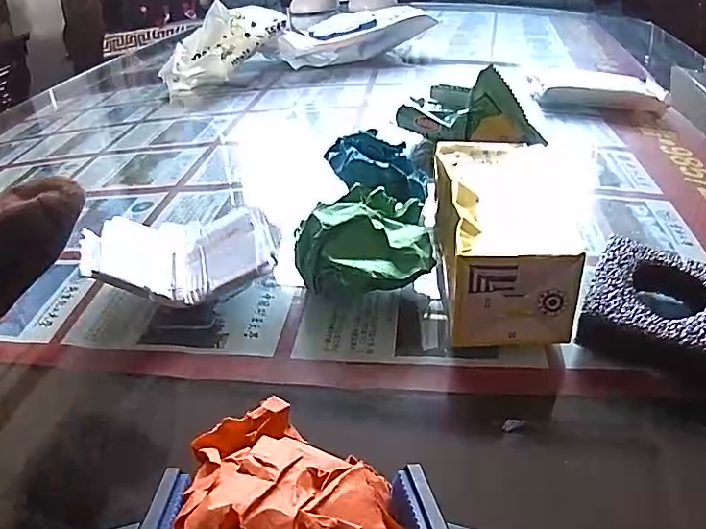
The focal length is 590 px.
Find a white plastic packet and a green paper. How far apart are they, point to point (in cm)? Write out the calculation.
White plastic packet: pixel (175, 265), depth ≈ 24.5 cm
Green paper: pixel (362, 243), depth ≈ 23.3 cm
Offset in the image plane ≈ 7.8 cm
Depth offset = 24.5 - 23.3 = 1.2 cm
Straight-line distance = √(offset in the image plane² + depth offset²) = √(7.8² + 1.2²) = 7.9 cm
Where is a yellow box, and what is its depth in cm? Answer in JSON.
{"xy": [511, 217], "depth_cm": 20.9}
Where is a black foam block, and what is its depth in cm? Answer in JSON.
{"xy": [698, 347], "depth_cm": 17.0}
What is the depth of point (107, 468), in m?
0.189
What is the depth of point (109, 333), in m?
0.251
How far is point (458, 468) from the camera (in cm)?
17.3
